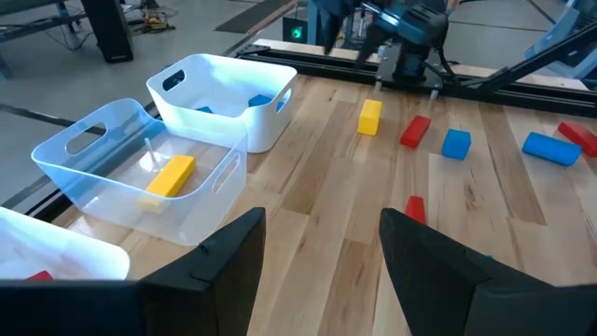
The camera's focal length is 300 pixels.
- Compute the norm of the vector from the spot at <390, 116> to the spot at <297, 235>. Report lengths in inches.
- ~11.9 inches
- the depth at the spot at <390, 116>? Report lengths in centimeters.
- ~52.5 centimeters
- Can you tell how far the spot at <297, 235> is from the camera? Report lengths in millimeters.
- ~332 millimeters
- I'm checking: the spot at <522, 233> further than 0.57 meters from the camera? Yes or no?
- No
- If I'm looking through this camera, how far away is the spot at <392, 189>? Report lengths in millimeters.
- ~388 millimeters
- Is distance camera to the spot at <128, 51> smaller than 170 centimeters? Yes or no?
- No
